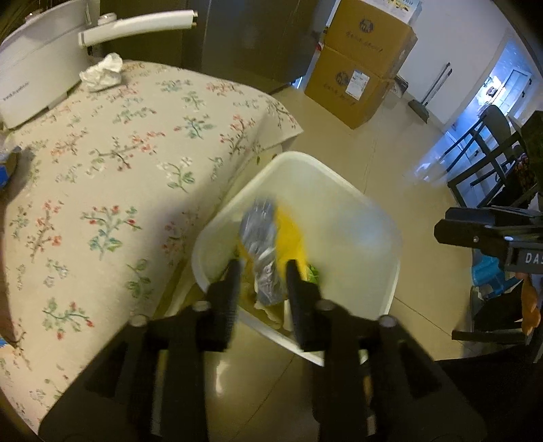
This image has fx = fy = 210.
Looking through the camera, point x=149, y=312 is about 13.4 centimeters away.
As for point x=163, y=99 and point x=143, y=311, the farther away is point x=163, y=99.
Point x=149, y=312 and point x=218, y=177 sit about 13.2 centimeters from each other.
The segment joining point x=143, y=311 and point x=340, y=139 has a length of 87.5 centimeters.
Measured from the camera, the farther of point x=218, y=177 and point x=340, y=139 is point x=340, y=139.
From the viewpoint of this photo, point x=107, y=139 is 16.2 centimeters away.
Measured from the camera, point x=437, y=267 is 60.5 centimeters away.
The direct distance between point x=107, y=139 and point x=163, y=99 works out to 8.8 centimeters.
